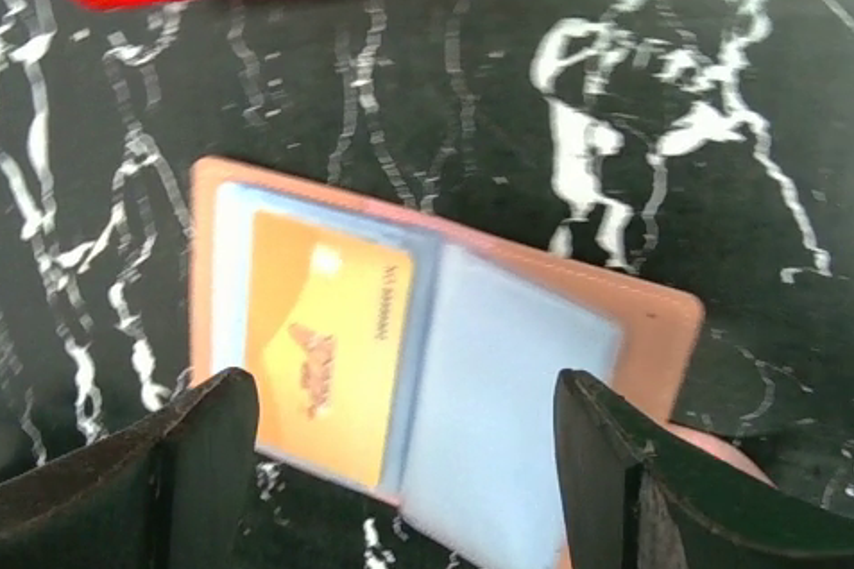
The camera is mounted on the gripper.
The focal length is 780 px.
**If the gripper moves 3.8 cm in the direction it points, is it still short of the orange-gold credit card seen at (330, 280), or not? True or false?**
true

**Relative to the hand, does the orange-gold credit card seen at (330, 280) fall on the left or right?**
left

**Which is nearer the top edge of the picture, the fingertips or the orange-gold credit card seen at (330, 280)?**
the orange-gold credit card seen at (330, 280)

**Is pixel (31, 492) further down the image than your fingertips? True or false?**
true

